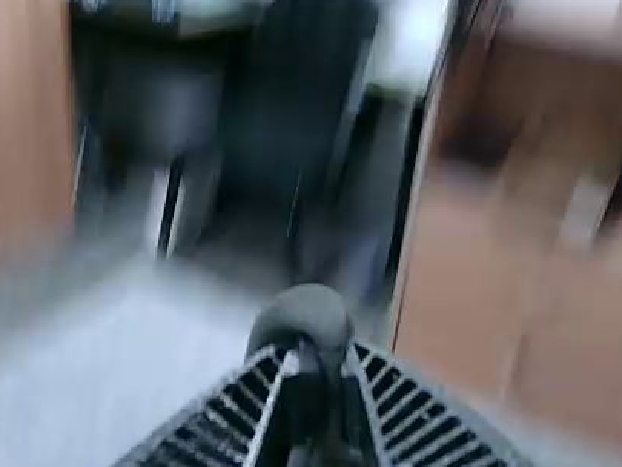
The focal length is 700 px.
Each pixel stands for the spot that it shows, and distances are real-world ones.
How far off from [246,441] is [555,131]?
1.161m

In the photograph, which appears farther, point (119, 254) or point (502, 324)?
point (119, 254)

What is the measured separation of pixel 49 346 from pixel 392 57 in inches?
50.88

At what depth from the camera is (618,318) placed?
1088 millimetres

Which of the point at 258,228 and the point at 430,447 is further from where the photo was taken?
the point at 258,228

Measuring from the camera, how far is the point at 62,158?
6.323ft

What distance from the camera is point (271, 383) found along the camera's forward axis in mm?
114

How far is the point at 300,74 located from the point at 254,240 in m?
0.606

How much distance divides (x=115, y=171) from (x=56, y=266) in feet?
1.116

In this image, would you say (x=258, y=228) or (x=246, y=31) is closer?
(x=246, y=31)

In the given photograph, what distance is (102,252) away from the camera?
1.984 metres

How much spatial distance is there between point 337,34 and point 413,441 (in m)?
1.674

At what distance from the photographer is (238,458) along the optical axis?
0.096m

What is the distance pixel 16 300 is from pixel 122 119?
0.569m

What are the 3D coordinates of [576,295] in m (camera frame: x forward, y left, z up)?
(1.105, -0.428, -0.100)

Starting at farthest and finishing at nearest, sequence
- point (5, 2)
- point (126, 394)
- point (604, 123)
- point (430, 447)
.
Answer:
point (5, 2) → point (604, 123) → point (126, 394) → point (430, 447)

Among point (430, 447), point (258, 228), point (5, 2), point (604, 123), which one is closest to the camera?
point (430, 447)

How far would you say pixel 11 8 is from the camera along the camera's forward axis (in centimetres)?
168.0

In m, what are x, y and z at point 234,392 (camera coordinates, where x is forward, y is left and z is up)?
(0.111, 0.012, -0.025)

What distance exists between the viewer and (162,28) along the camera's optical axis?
182.5 cm

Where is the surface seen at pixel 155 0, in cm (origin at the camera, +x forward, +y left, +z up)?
(191.4, 41.6, 62.7)

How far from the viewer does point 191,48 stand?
1.817 meters

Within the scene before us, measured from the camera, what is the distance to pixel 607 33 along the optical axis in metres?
1.070
